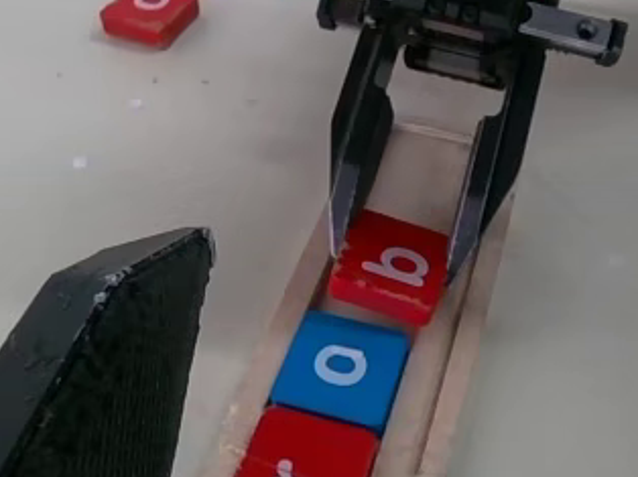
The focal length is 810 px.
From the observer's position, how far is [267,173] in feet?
0.887

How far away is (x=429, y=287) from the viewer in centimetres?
23.0

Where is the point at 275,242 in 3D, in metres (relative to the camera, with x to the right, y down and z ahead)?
(-0.013, 0.001, 0.250)

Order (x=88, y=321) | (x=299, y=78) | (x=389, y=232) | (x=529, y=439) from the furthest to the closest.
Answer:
(x=299, y=78) → (x=389, y=232) → (x=529, y=439) → (x=88, y=321)

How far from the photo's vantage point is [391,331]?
0.726ft

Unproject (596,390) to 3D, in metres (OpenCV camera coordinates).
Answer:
(0.076, 0.042, 0.213)

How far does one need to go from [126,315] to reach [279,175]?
19.3 cm

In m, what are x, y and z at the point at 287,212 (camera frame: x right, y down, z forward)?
(-0.009, -0.009, 0.258)

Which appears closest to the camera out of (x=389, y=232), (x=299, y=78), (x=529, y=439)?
(x=529, y=439)

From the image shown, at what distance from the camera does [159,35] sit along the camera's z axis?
1.047 ft

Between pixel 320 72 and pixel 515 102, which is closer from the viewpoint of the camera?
pixel 515 102

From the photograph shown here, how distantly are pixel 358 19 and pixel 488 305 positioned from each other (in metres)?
0.096

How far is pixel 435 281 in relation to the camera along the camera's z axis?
0.232 meters

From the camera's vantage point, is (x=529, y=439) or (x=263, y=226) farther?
(x=263, y=226)

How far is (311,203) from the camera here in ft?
0.853

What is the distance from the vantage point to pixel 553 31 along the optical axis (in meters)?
0.218

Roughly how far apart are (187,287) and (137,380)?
0.017 metres

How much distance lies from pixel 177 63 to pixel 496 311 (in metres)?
0.163

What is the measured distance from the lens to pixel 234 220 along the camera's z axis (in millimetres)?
256

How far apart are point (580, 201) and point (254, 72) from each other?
0.442 feet

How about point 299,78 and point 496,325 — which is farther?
point 299,78

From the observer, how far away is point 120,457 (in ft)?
0.251

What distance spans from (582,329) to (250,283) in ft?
0.321
